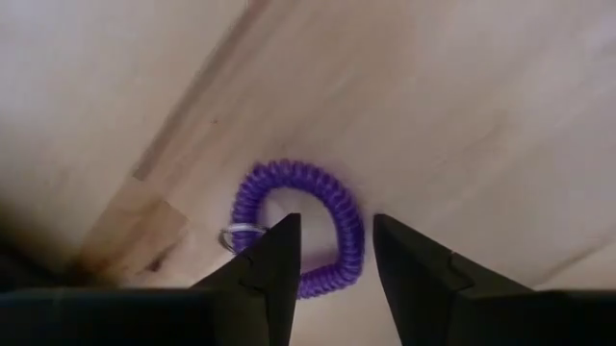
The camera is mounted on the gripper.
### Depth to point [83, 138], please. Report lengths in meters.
0.108 meters

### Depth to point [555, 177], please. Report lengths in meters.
0.095 meters

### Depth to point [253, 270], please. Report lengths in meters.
0.067 meters

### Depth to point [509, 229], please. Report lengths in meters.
0.103 meters

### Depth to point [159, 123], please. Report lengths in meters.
0.103 meters

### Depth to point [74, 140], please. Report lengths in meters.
0.109 meters

